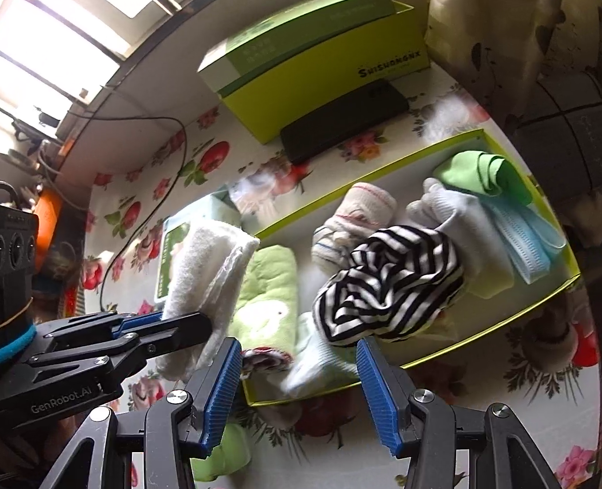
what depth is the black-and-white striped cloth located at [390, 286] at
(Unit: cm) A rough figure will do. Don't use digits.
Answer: seventeen centimetres
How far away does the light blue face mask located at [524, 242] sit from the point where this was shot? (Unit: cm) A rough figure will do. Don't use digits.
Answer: fourteen centimetres
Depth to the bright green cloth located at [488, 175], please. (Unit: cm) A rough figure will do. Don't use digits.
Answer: fifteen centimetres
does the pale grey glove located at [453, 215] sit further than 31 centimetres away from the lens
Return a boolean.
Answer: false
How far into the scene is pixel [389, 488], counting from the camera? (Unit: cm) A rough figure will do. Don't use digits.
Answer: fourteen centimetres
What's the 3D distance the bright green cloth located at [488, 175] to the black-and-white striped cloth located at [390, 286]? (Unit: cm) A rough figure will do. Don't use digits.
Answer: eleven centimetres
